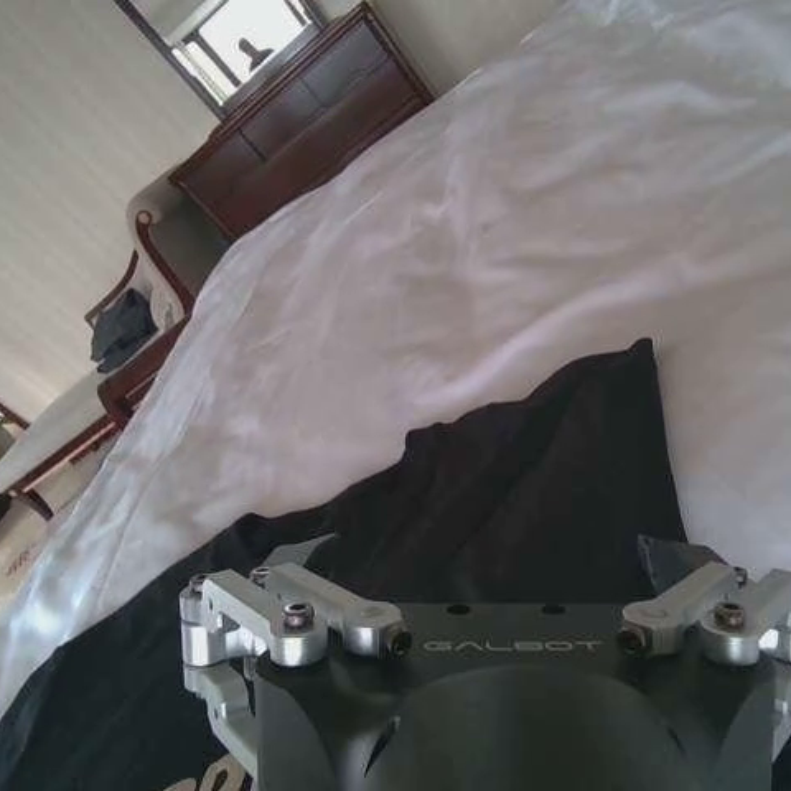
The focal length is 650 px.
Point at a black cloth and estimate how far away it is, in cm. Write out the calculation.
Pixel: (124, 328)
Edge pixels: (91, 358), (147, 303)
Apparent size = sqrt((147 - 91)**2 + (358 - 303)**2) = 78 px
Physical size ~ 40.7 cm
Distance from the camera = focal length * physical size / apparent size = 650 * 40.7 / 78 = 339.2 cm
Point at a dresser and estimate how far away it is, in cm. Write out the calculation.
Pixel: (346, 89)
Edge pixels: (198, 203), (397, 49)
Apparent size = sqrt((397 - 198)**2 + (203 - 49)**2) = 252 px
Physical size ~ 112.1 cm
Distance from the camera = focal length * physical size / apparent size = 650 * 112.1 / 252 = 289.1 cm
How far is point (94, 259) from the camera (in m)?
3.518
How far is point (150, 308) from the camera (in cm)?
321.5
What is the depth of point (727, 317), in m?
0.341
